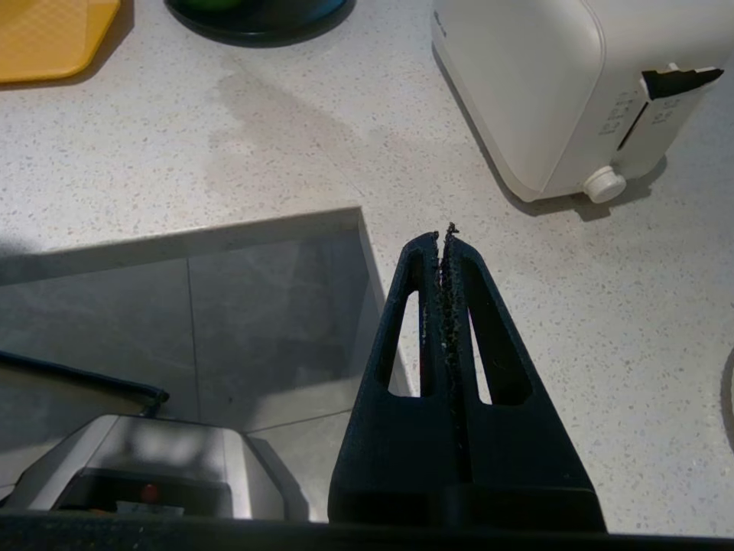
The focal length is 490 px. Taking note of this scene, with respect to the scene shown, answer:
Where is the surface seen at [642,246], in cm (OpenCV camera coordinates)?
(23.2, -2.5, 40.0)

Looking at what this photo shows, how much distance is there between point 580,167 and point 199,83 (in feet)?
1.11

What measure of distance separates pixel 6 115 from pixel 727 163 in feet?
2.12

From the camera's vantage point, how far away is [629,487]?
1.039ft

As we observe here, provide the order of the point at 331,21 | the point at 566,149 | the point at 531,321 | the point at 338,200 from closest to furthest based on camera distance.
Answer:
the point at 566,149 → the point at 531,321 → the point at 338,200 → the point at 331,21

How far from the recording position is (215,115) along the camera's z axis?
43.3 cm

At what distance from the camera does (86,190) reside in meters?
0.39

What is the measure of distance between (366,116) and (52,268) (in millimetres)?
282

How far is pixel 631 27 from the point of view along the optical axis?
0.898ft

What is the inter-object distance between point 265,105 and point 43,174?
0.610 feet

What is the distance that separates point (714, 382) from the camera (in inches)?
13.83

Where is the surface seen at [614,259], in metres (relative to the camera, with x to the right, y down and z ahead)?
(0.204, -0.013, 0.392)

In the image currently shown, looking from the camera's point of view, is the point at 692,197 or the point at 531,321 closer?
the point at 531,321

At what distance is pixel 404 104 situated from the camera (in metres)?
0.45

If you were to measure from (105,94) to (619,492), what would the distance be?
51.2cm

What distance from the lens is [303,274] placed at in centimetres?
39.9

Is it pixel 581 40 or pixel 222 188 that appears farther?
pixel 222 188

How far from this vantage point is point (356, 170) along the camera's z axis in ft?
1.37

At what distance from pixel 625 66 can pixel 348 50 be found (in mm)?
283

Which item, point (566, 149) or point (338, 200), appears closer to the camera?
point (566, 149)

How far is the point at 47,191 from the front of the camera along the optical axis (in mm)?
388

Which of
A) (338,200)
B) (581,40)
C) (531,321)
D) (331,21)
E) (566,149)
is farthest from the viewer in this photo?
(331,21)

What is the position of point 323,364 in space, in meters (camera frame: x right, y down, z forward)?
(-0.034, 0.071, 0.391)
